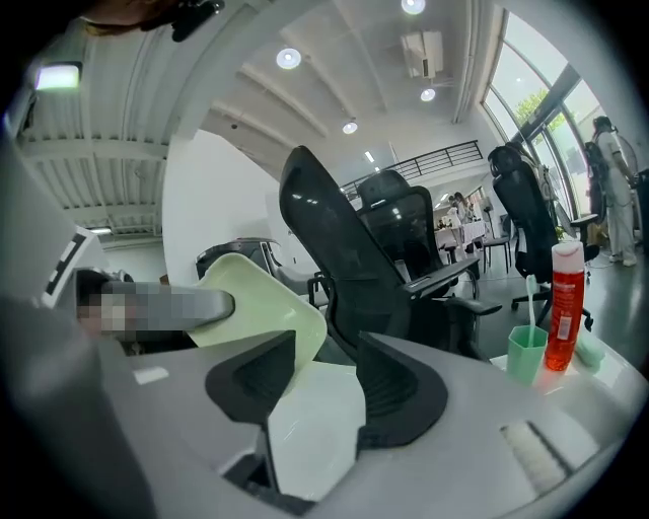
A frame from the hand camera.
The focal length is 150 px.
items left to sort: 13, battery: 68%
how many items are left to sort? 13 items
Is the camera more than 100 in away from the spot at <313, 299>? no
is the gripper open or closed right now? the gripper is open, with a gap between its two black fingers.
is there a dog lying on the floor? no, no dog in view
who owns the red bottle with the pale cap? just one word unknown
